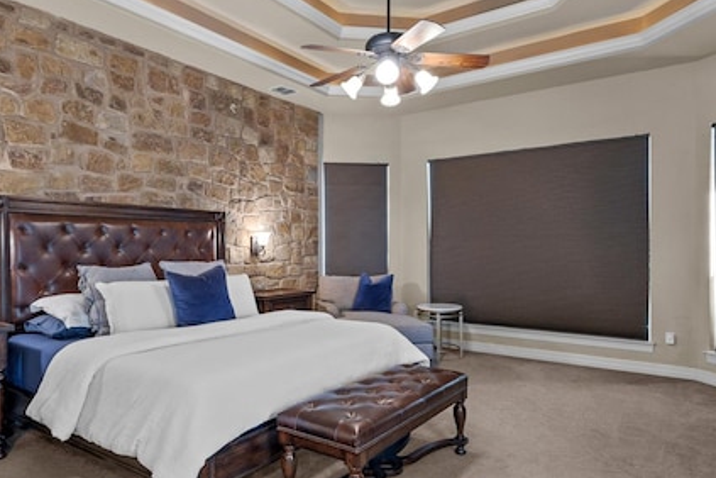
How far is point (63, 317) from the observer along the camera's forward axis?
323cm

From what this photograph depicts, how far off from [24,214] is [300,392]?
2.42 metres

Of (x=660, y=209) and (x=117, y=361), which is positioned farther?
(x=660, y=209)

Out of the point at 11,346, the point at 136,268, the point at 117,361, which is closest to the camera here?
the point at 117,361

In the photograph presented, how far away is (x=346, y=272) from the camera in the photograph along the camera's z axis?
636 centimetres

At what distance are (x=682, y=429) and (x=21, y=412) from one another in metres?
4.36

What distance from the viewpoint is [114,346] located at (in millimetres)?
2720

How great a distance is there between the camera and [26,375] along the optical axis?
3000mm

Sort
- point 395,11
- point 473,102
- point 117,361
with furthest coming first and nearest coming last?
point 473,102
point 395,11
point 117,361

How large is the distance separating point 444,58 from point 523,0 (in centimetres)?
173

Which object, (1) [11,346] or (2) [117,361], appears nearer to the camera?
(2) [117,361]

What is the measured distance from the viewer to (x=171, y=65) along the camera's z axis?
4540 millimetres

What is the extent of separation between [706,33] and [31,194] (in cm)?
527

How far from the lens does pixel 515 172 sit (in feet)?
19.2

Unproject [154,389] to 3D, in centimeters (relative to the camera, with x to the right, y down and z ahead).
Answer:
(-94, 69, 229)

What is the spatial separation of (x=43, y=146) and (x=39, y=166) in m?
0.15

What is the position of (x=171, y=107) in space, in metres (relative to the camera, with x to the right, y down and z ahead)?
(-1.70, -1.19, 4.55)

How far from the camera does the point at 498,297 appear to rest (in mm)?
5947

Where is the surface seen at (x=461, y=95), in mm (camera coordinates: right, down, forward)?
(1121, -1580, 5785)

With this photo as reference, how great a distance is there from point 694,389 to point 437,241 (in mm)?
2887

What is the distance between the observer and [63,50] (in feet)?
12.3

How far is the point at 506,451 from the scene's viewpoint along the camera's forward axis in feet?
10.5

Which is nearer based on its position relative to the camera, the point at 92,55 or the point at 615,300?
the point at 92,55
